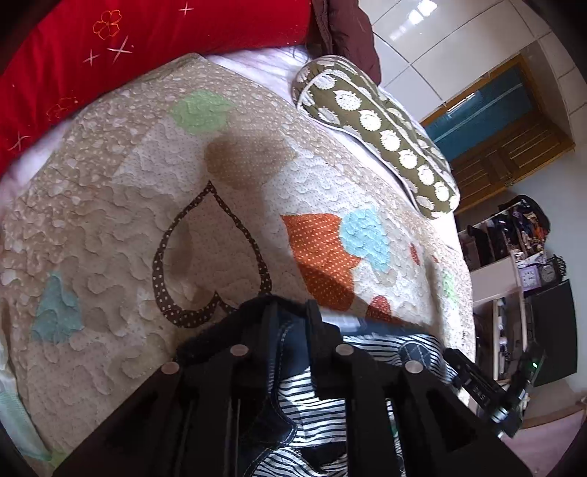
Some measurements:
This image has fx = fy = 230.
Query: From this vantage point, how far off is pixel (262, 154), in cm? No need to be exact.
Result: It's roughly 24 cm from the lens.
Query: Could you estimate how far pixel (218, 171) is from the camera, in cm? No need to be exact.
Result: It's roughly 21 cm from the lens.
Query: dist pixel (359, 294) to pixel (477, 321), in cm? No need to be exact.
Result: ~179 cm
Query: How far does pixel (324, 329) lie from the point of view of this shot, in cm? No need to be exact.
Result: Roughly 10 cm from the viewpoint.
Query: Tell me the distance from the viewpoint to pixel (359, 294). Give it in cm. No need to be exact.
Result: The depth is 24 cm.
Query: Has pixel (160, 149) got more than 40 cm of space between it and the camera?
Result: no
